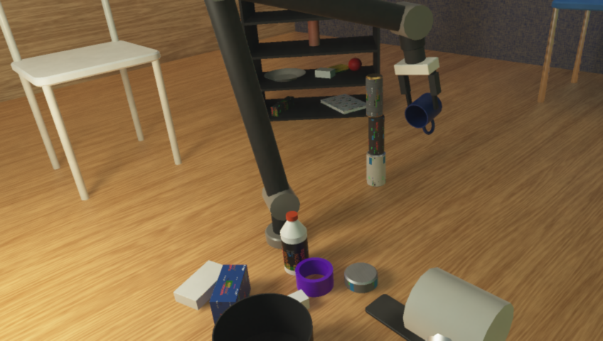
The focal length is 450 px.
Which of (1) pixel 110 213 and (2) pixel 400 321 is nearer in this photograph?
(2) pixel 400 321

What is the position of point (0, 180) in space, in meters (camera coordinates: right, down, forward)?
(-1.245, 0.040, 1.873)

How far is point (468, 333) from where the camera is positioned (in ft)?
1.418

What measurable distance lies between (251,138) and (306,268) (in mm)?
367

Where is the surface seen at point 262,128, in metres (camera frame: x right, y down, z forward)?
(-0.098, -0.107, 1.148)

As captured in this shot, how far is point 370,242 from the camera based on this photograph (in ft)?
4.280

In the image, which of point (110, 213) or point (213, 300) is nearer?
point (213, 300)

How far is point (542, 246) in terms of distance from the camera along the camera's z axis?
1.228 m

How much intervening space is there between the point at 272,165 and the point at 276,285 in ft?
1.028

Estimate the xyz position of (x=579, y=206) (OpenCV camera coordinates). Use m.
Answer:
(0.848, 0.110, 1.384)

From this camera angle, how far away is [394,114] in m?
2.190

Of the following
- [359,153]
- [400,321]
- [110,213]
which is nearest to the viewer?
[400,321]

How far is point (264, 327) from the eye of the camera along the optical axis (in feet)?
3.358

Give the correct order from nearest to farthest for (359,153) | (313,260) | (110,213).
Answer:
(313,260) → (110,213) → (359,153)

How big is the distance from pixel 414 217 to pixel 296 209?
1.265ft

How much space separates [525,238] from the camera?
4.156ft

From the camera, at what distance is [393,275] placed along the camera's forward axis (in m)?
1.174

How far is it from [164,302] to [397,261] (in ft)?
2.024

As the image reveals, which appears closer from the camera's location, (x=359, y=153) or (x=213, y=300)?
(x=213, y=300)

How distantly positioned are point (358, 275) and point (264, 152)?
394 mm

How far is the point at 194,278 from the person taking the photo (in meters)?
1.177

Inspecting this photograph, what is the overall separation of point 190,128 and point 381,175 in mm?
1078

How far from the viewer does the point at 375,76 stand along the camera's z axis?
4.653ft
